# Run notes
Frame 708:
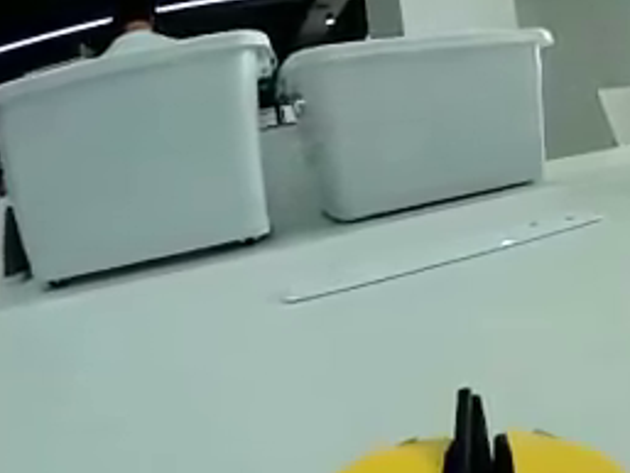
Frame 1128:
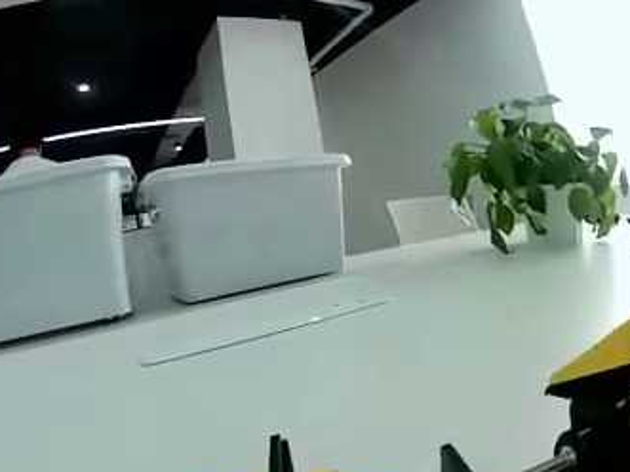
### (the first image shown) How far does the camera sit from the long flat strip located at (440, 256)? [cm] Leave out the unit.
43.8

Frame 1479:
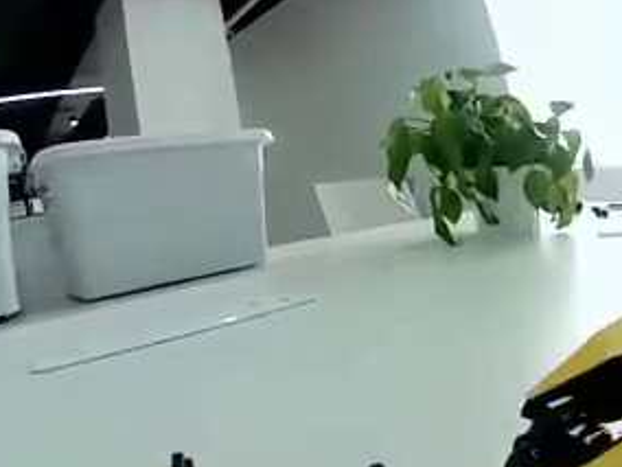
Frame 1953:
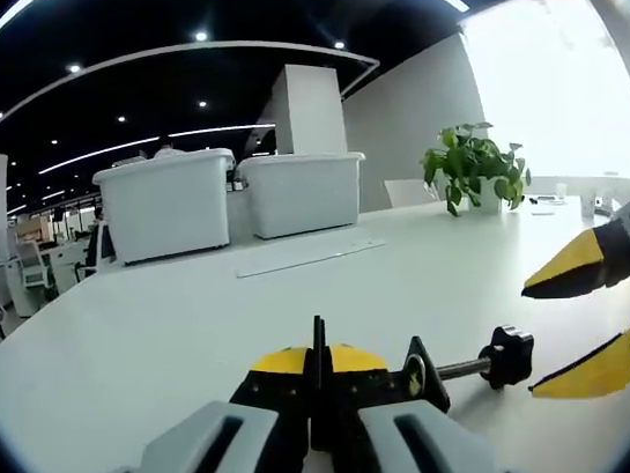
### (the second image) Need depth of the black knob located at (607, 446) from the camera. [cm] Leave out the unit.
8.5

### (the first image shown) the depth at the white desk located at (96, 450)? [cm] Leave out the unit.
22.0

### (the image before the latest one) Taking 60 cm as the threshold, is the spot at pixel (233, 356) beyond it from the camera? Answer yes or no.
No.

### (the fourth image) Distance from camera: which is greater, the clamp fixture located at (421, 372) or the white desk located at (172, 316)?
white desk

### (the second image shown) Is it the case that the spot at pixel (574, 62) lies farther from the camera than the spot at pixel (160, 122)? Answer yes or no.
No.

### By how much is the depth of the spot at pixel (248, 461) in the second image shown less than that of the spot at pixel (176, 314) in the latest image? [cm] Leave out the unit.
7.8

